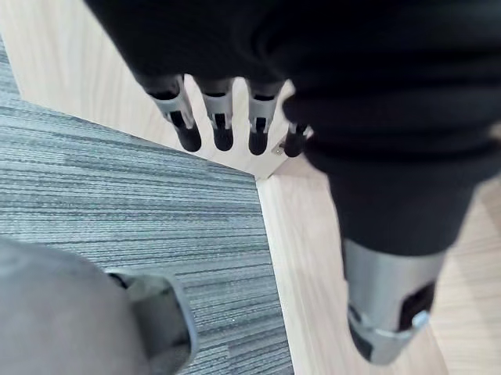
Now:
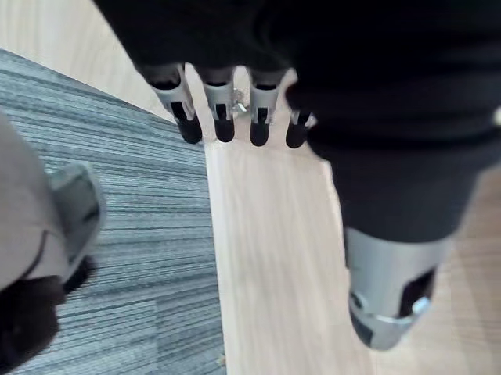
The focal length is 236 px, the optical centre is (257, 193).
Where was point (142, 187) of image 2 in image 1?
[207, 229]
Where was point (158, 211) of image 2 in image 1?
[222, 252]
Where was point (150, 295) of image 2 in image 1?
[222, 340]
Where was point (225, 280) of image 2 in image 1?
[291, 321]
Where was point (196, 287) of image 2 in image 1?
[263, 329]
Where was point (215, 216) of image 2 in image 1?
[274, 253]
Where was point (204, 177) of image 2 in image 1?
[259, 214]
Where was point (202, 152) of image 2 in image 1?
[255, 190]
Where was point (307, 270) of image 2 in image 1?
hidden
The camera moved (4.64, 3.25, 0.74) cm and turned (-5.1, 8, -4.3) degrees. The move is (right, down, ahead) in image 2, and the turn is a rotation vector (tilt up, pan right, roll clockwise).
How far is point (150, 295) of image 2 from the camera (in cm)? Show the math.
Same point in image 1: (222, 340)
Lens distortion: small
With the camera's turn undone = (222, 340) rotated by (5.1, -8, 4.3) degrees = (180, 312)
Shift in x = 180 - 150 = 30 px
Pixels from centre = 180 - 257 = -77 px
Depth = (focal length × move right - pixels from centre × move ahead) / shift = (236 × 4.64 - (-77) × 0.74) / 30 = (1095.04 - (-56.98)) / 30 = 1152.02 / 30 = 38.4 cm
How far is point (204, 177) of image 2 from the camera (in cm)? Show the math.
Same point in image 1: (259, 214)
Lens distortion: small
With the camera's turn undone = (259, 214) rotated by (5.1, -8, 4.3) degrees = (225, 192)
Shift in x = 225 - 204 = 21 px
Pixels from centre = 225 - 257 = -32 px
Depth = (focal length × move right - pixels from centre × move ahead) / shift = (236 × 4.64 - (-32) × 0.74) / 21 = (1095.04 - (-23.68)) / 21 = 1118.72 / 21 = 53.3 cm
